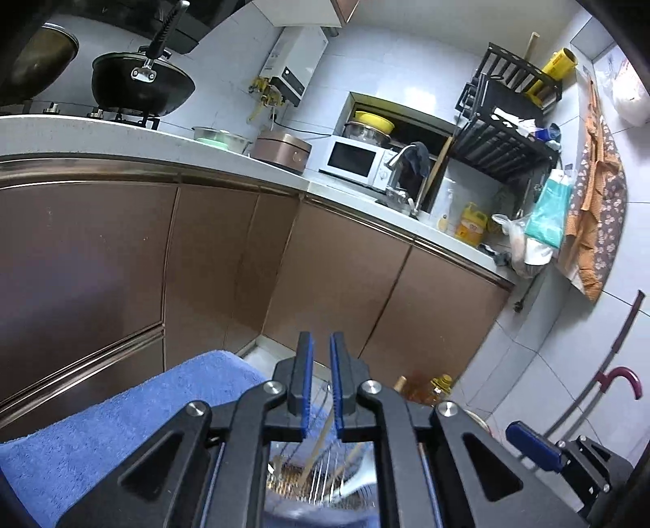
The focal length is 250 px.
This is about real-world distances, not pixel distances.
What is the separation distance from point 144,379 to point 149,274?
268mm

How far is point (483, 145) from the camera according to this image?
85.2cm

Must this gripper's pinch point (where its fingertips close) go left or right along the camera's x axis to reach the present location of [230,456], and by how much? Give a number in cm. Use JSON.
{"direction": "left", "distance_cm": 2.2}

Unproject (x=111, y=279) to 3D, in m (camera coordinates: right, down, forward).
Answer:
(-0.345, 0.010, 0.299)

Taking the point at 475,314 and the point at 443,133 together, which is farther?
the point at 443,133

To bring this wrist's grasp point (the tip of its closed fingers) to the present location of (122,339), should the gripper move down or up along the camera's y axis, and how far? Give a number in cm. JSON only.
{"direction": "down", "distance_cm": 9.2}

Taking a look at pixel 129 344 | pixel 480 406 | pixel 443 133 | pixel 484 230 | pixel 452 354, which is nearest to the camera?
pixel 129 344

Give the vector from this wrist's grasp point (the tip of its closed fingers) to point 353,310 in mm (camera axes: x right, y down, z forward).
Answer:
(125, 110, 837)

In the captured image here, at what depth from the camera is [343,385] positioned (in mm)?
79

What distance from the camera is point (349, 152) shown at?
1334 millimetres

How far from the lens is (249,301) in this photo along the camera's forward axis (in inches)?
34.61

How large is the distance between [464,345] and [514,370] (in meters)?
0.250

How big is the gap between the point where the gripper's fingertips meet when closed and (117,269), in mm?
382

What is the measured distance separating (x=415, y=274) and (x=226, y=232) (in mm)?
653

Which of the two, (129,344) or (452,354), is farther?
(452,354)

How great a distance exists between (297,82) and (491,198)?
1301 mm

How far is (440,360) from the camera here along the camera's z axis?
2.948 ft

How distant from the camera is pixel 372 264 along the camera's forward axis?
908 mm

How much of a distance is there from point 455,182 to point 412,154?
0.349 m

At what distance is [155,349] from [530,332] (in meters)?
1.095

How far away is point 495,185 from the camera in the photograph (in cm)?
111.8

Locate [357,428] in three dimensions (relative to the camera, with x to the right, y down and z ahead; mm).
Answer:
(11, 47, 65)

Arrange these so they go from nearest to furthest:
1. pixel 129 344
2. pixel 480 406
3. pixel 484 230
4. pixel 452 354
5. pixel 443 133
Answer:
pixel 129 344
pixel 480 406
pixel 452 354
pixel 484 230
pixel 443 133

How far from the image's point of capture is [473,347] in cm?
84.8

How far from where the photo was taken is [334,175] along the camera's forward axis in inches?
54.90

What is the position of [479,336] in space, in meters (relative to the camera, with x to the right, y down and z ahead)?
(0.635, 0.254, 0.832)
